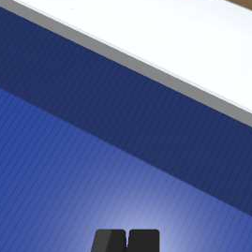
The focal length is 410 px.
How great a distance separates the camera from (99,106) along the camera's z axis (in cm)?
115.8

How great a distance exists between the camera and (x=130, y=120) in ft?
3.736

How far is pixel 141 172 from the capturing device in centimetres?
109.0

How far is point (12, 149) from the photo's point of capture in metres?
1.136

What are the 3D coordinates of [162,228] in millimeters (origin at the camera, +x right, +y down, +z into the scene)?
(93, 264, 1040)

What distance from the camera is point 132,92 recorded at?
1.165m

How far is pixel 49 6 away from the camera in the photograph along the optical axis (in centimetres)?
35.2

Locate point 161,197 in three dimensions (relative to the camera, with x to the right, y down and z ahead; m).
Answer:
(0.093, 0.186, 1.066)

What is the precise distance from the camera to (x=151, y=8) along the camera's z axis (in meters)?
0.344

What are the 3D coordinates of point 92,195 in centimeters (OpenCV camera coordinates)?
(-8.8, 18.2, 108.1)

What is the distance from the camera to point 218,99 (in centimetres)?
32.1

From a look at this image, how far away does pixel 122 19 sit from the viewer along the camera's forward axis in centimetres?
34.3
